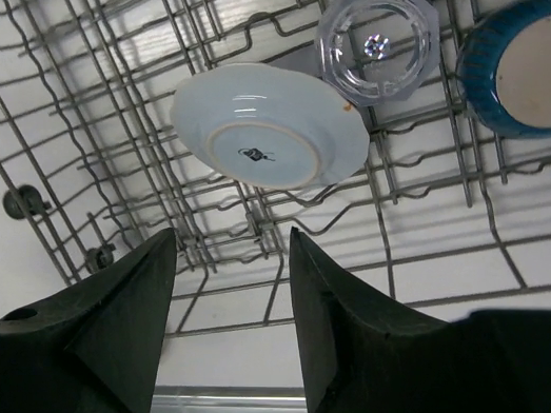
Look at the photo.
The vertical direction in the picture that takes the dish rack seen at (60, 41) to the plate seen at (271, 126) is down.
Moving the bowl seen at (516, 60) over to the dish rack seen at (60, 41) requires a horizontal shift in the frame to the left.
the depth move for the bowl seen at (516, 60) to reach the dish rack seen at (60, 41), relative to the camera, is farther
The plate seen at (271, 126), as compared with the bowl seen at (516, 60), is found further to the left in the image.
